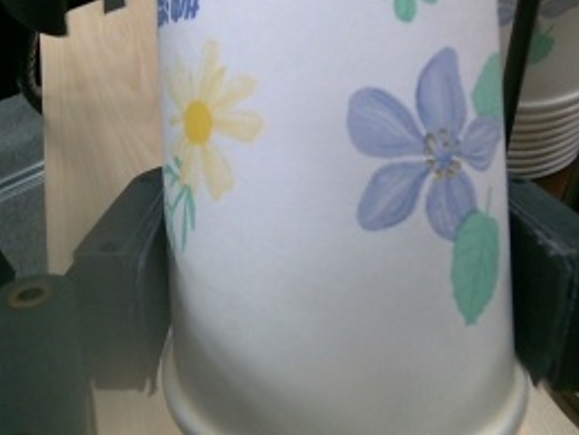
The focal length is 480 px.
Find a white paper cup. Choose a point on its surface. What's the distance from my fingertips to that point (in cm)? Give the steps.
Where the fingertips would meet: pixel (321, 196), depth: about 11.2 cm
White paper cup: pixel (333, 163), depth: about 5.2 cm
Forward = object depth - fingertip depth = 5.2 - 11.2 = -6.0 cm
Right of the fingertips: about -0.3 cm
Down from the fingertips: about -0.7 cm
Straight-line distance = sqrt(forward^2 + right^2 + down^2) = sqrt((-6.0)^2 + (-0.3)^2 + (-0.7)^2) = 6.0 cm
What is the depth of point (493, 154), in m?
0.059
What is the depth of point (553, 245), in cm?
6.3
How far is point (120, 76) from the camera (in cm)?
35.8
